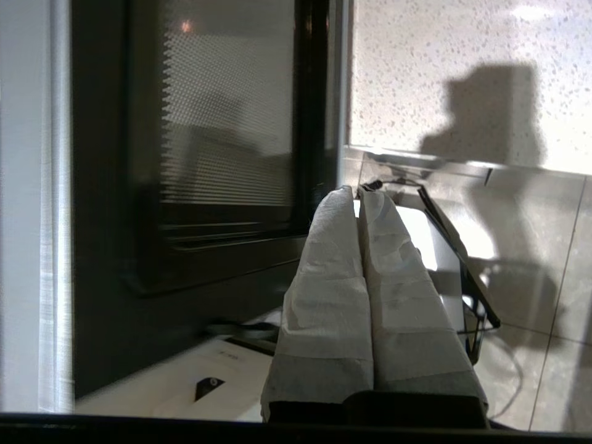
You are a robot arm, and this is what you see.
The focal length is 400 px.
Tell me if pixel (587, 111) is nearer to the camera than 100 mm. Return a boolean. false
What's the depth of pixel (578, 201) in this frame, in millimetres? Estimated at 968 mm.
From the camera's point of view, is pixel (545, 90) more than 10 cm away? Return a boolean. true
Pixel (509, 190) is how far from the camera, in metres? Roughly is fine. About 1.04 m from the camera.
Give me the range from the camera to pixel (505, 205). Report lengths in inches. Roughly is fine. That's 41 in.
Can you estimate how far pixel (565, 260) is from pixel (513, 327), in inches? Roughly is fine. I'd say 9 in.
